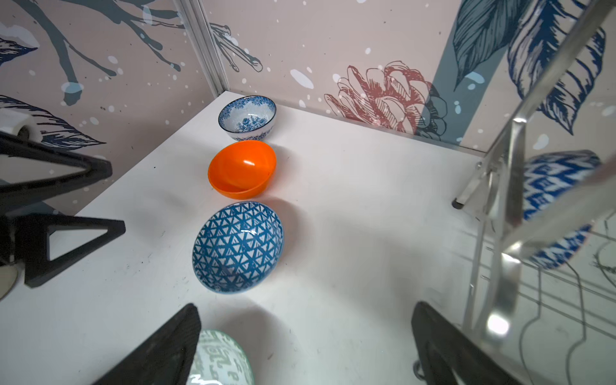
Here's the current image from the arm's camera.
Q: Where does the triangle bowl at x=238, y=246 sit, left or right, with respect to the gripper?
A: left
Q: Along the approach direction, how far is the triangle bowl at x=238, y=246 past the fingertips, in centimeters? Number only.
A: 19.0
